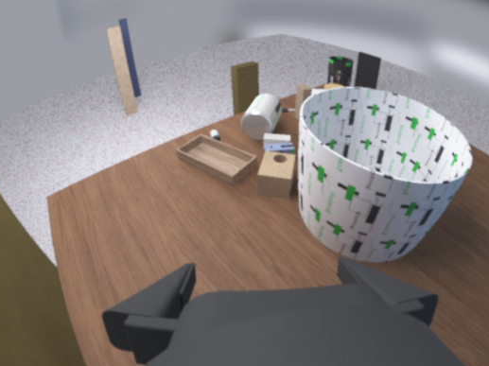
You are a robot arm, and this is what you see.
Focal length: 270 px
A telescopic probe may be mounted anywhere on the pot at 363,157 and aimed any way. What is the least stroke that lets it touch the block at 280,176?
0.5in
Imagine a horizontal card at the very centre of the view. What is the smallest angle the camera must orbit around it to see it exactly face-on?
49 degrees
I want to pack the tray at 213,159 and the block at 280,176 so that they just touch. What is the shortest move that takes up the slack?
0.9in
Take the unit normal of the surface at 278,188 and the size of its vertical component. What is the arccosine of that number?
90 degrees
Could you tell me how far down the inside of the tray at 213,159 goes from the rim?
0.8in
